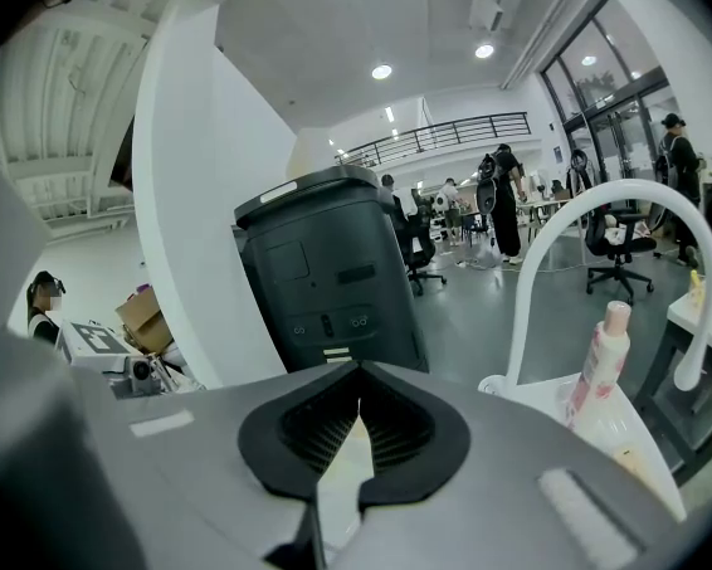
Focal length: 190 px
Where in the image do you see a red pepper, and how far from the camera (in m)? Not in this picture.
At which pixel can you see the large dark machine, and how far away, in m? (328,286), 0.61 m
